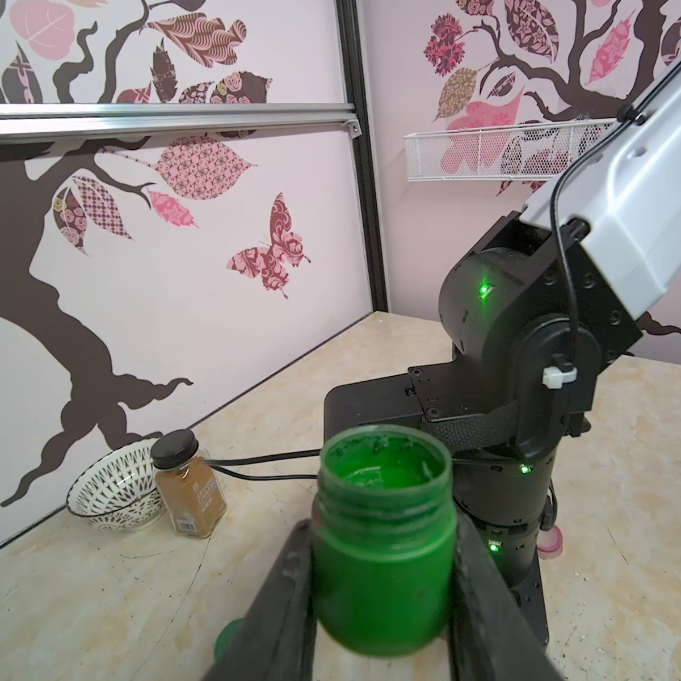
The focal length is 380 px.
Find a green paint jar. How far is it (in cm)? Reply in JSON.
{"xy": [384, 507], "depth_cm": 7.3}
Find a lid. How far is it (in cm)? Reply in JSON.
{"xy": [176, 448], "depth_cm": 38.8}
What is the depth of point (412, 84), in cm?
75.9
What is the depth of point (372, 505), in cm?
7.3
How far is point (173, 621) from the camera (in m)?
0.339
